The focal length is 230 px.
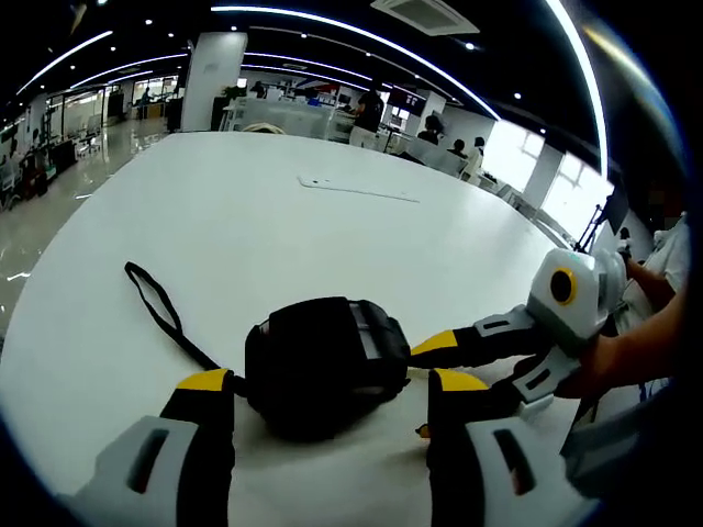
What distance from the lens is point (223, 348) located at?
0.149 meters

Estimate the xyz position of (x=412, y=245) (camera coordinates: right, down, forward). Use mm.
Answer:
(109, -36, 350)

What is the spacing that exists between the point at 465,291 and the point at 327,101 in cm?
635.3

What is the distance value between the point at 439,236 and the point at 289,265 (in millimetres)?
301

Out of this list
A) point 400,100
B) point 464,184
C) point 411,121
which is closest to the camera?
point 464,184

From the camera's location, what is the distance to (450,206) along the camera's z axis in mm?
617

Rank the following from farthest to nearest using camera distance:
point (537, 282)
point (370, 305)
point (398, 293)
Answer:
point (398, 293) → point (537, 282) → point (370, 305)

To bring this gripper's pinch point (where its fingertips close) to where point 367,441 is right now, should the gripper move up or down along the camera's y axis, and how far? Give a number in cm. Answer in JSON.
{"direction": "down", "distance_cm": 5.8}

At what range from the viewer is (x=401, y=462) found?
11.4 centimetres

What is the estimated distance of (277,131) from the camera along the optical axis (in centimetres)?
85.7

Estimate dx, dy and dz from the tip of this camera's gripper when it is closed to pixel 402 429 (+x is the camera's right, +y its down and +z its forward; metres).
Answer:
(0.040, 0.059, 0.019)

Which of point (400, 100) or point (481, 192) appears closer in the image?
point (481, 192)

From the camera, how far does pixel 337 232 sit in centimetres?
31.7

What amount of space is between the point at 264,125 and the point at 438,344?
3.437ft

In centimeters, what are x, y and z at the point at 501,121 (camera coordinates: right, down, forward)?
(442.1, -409.8, 430.8)

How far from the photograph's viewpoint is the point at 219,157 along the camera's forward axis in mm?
459

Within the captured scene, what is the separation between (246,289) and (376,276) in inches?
5.62

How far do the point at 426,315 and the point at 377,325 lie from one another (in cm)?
15.5

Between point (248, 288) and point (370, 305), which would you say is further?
point (248, 288)

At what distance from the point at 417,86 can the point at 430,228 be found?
7202mm

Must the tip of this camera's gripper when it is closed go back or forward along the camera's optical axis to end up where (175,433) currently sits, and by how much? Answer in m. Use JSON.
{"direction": "back", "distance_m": 0.069}

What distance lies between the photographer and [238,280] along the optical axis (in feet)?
0.668

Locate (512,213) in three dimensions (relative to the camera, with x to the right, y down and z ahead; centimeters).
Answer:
(104.7, -34.0, 111.8)

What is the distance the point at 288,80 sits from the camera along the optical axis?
464.0 centimetres

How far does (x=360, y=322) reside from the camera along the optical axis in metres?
0.100

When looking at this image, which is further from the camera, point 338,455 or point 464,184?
point 464,184

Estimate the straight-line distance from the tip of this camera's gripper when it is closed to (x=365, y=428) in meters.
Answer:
0.056
